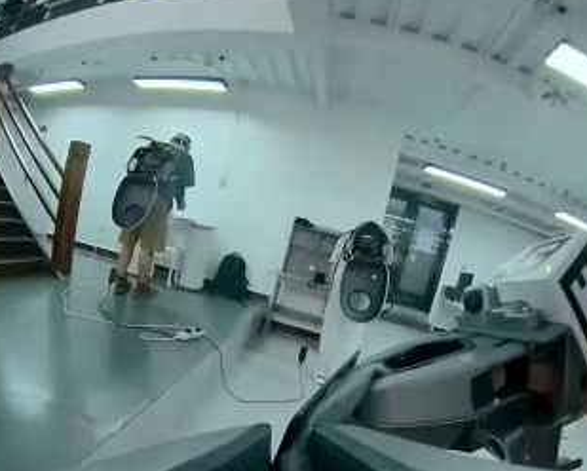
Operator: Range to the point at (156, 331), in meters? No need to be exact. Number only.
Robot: 1.7
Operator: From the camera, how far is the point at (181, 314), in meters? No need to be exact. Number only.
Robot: 2.2
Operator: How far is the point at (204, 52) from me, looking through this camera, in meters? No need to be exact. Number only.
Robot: 2.9
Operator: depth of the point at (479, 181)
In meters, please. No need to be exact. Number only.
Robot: 3.6
